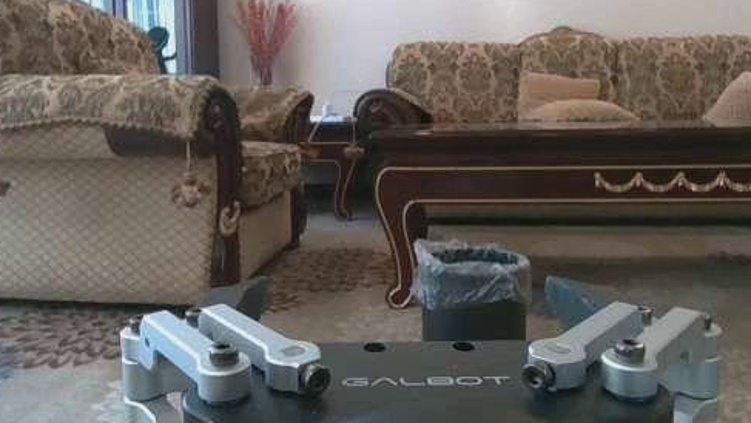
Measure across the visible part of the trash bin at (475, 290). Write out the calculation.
Physical size ≈ 22.3 cm
Endpoints: (417, 290), (529, 290)
Size in pixels = 529 - 417 = 112 px
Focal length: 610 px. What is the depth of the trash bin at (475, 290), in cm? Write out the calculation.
Depth = focal length * physical size / size in pixels = 610 * 22.3 / 112 = 121.5 cm
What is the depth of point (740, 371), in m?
1.31
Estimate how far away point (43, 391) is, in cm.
127.1
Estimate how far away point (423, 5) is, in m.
3.85
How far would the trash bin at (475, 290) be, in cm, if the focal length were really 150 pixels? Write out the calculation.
Depth = focal length * physical size / size in pixels = 150 * 22.3 / 112 = 29.9 cm
